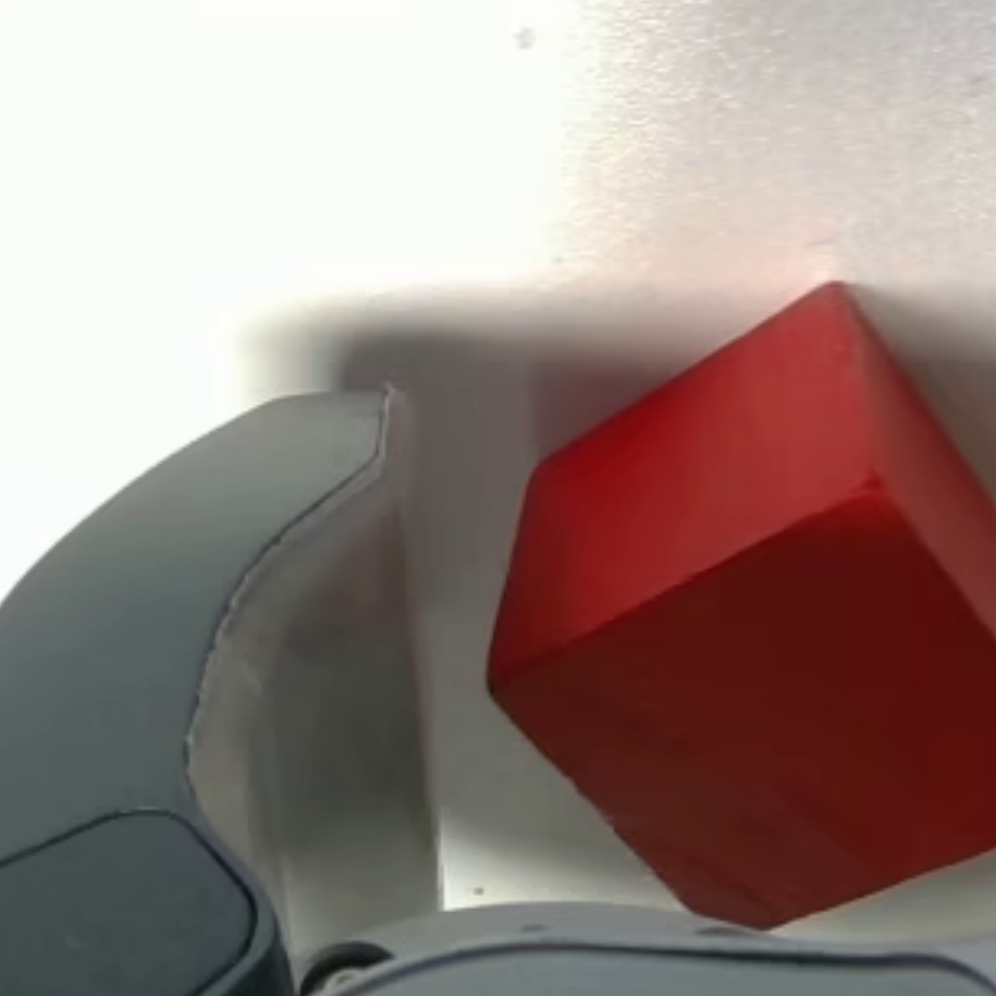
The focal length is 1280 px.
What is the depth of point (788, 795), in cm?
11.5
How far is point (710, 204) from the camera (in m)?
0.127
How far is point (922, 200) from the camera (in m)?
0.122
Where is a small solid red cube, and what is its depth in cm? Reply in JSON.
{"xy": [778, 641], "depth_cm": 10.6}
